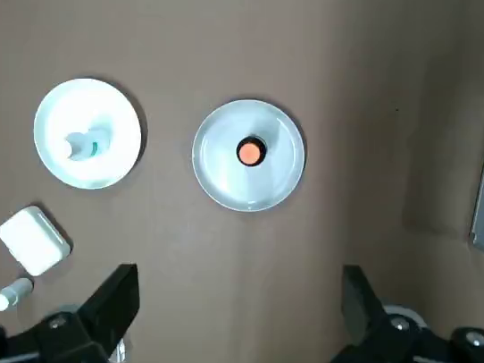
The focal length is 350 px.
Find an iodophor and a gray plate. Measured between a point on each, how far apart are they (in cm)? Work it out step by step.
Iodophor: pixel (251, 150), depth ≈ 48.5 cm
Gray plate: pixel (215, 171), depth ≈ 58.9 cm
Difference across the image ≈ 7.1 cm
Depth difference = 58.9 - 48.5 = 10.4 cm
Straight-line distance = √(difference across the image² + depth difference²) = √(7.1² + 10.4²) = 12.6 cm
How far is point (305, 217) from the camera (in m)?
0.597
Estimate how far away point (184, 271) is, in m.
0.618
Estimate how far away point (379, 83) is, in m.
0.566
